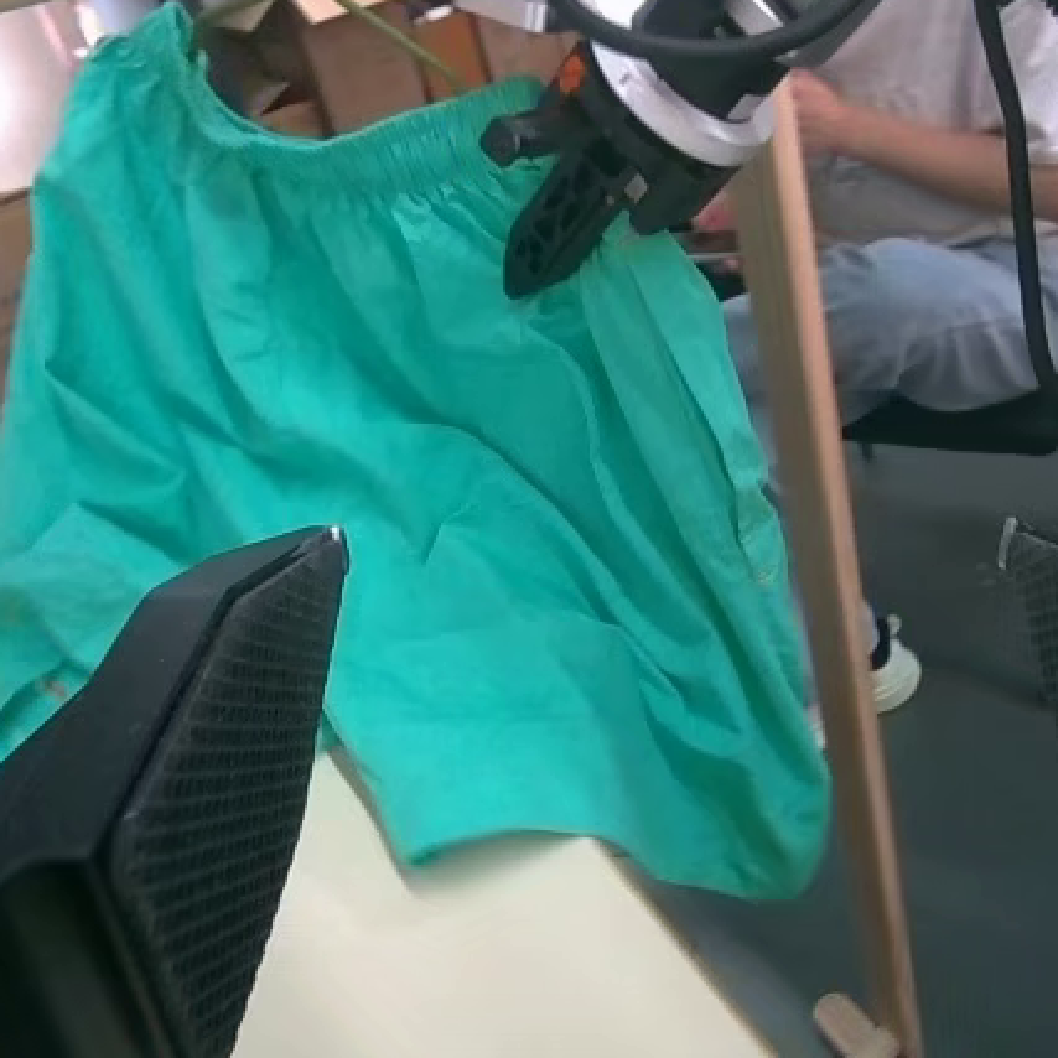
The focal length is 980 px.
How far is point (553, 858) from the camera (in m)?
0.30
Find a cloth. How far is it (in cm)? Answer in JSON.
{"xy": [271, 340], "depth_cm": 38.4}
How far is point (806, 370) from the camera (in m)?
0.51
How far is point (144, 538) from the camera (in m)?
0.37
